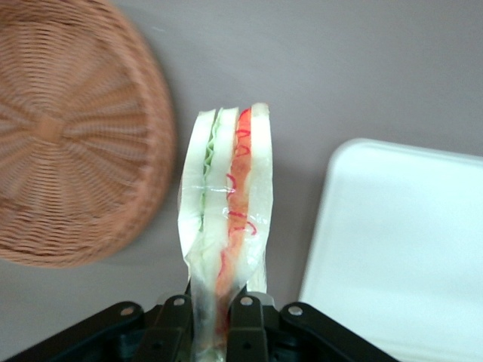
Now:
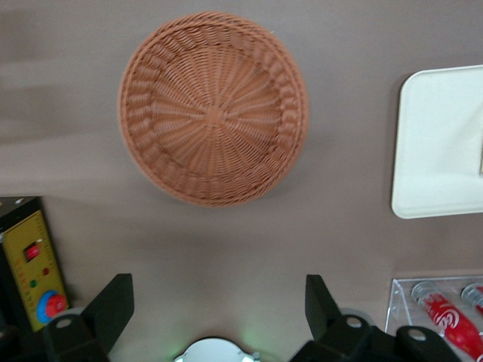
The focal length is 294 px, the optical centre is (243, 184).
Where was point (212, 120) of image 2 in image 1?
[43, 133]
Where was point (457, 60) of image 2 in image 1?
[420, 139]
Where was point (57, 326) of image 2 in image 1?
on the gripper
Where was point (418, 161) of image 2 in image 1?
[344, 267]
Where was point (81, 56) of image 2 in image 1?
out of view
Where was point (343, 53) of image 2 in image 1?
[257, 85]
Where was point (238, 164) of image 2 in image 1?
[77, 206]
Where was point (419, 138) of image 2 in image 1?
[350, 235]
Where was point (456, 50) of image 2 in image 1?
[420, 125]
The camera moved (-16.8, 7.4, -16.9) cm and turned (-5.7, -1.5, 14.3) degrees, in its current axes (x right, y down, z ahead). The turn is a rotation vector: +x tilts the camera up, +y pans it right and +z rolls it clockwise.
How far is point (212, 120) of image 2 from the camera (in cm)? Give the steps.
Match in image 1: (43, 133)
Lens distortion: small
Without the rotation = (43, 133) rotated by (5.7, 1.5, -14.3) degrees = (41, 154)
Parallax in x = 41 - 212 = -171 px
Pixels from centre = 41 - 243 = -202 px
Depth = (focal length * move right - pixels from centre * move ahead) / parallax = (294 * (-16.8) - (-202) * (-16.9)) / (-171) = (-4939.2 - 3413.8) / (-171) = -8353 / (-171) = 48.8 cm
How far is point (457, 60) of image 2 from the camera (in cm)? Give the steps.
Match in image 1: (420, 139)
Lens distortion: small
Without the rotation = (420, 139) rotated by (5.7, 1.5, -14.3) degrees = (415, 62)
Parallax in x = 415 - 457 = -42 px
Pixels from centre = 415 - 243 = 172 px
Depth = (focal length * move right - pixels from centre * move ahead) / parallax = (294 * (-16.8) - 172 * (-16.9)) / (-42) = (-4939.2 - (-2906.8)) / (-42) = -2032.4 / (-42) = 48.4 cm
